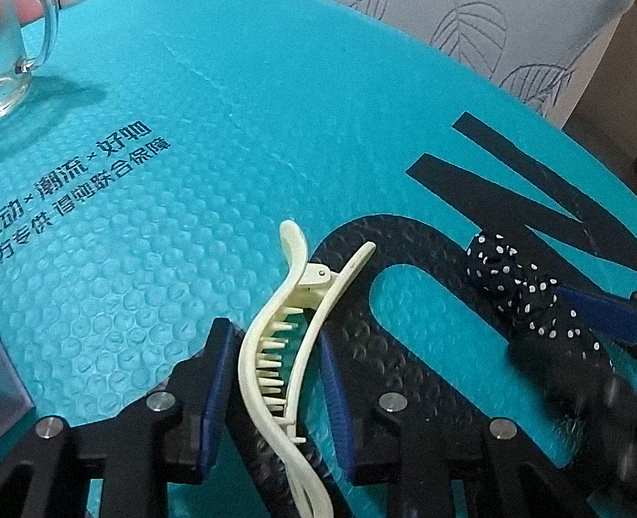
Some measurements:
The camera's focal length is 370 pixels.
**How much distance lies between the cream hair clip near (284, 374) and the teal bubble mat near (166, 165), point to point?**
11.1 cm

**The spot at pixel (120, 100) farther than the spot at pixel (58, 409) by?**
8.6 cm

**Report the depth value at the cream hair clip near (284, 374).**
11.7 cm

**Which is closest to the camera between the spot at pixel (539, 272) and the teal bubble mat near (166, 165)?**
the spot at pixel (539, 272)

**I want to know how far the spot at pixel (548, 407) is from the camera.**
12.7 cm

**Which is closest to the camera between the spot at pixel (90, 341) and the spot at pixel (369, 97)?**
the spot at pixel (90, 341)

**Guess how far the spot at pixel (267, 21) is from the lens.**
25.1 cm

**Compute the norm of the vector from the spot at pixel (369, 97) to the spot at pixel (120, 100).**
15.2 cm

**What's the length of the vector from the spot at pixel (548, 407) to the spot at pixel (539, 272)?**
5.8 cm

